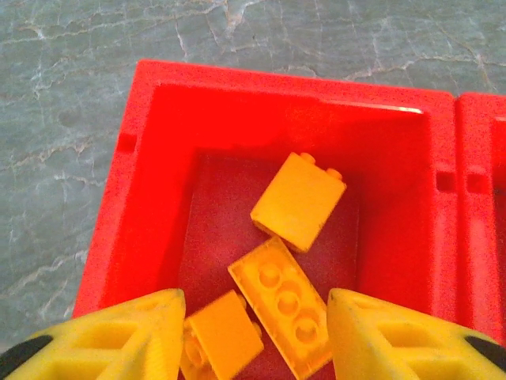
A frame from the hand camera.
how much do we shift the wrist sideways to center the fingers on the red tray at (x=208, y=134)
From here, 2.5 centimeters to the left.

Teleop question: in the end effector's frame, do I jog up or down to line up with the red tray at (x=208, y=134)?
In the gripper frame, pointing straight at the red tray at (x=208, y=134) requires the gripper to move up.

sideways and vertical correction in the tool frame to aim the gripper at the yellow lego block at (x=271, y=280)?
It's 0.7 centimeters to the right and 3.7 centimeters down.

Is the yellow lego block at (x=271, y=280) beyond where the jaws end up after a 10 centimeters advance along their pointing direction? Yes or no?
no

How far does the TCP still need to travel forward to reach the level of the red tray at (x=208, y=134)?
About 8.4 centimeters along the axis.

